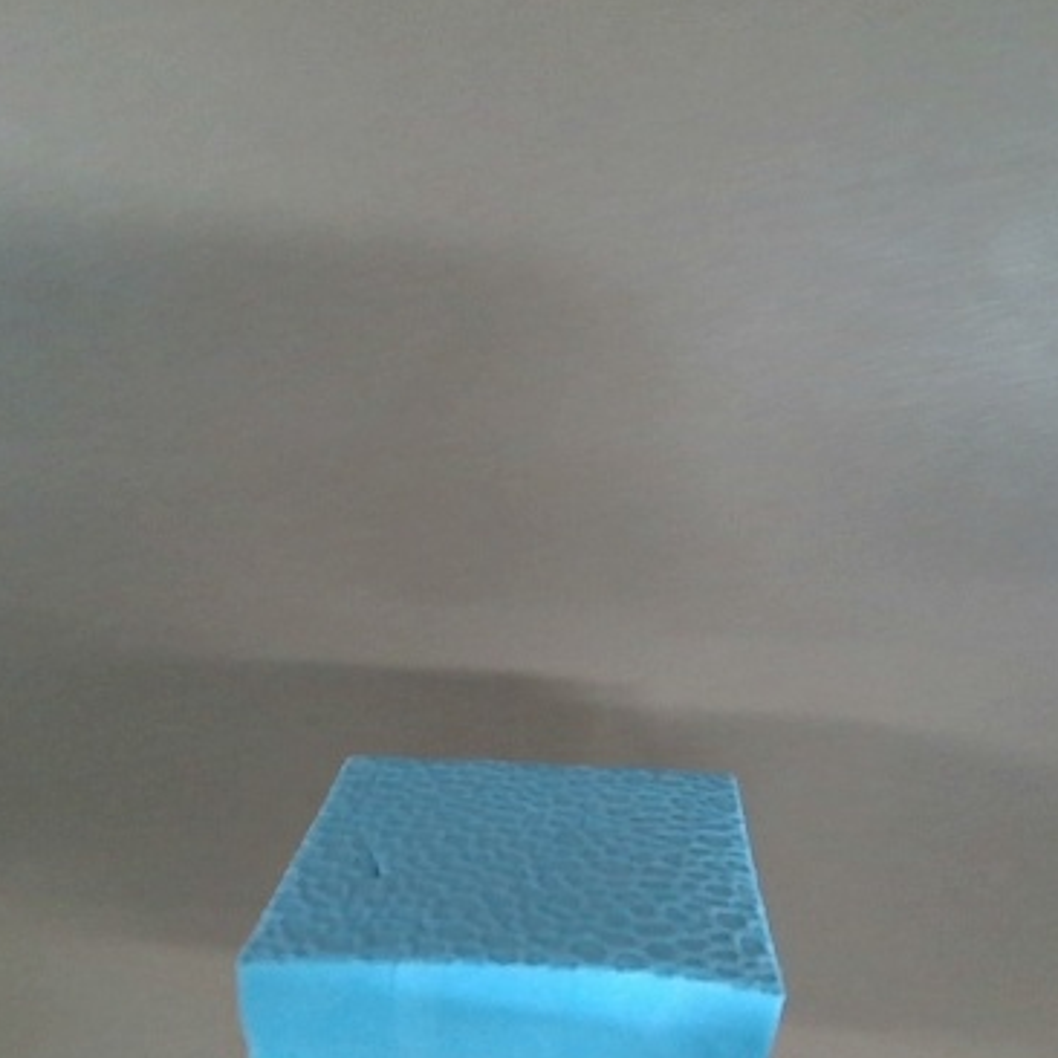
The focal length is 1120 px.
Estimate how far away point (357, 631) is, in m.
0.221
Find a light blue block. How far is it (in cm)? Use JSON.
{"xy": [510, 984], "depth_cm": 12.0}
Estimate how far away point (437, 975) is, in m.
0.120
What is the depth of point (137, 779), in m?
0.229
